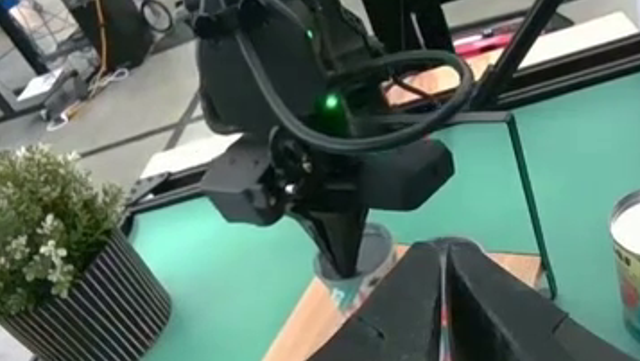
The spot at [470, 171] has a depth from the camera of 62.1 centimeters.
Comparing how far the spot at [239, 193] and the spot at [210, 351] are from the camera, the farther is the spot at [210, 351].
In this image, the depth of the spot at [8, 297] is roughly 53.1 centimeters.
In camera coordinates, the spot at [178, 252] has a depth of 73.4 centimeters.
Measured from the camera, the spot at [373, 106] is 71.5 centimeters away.
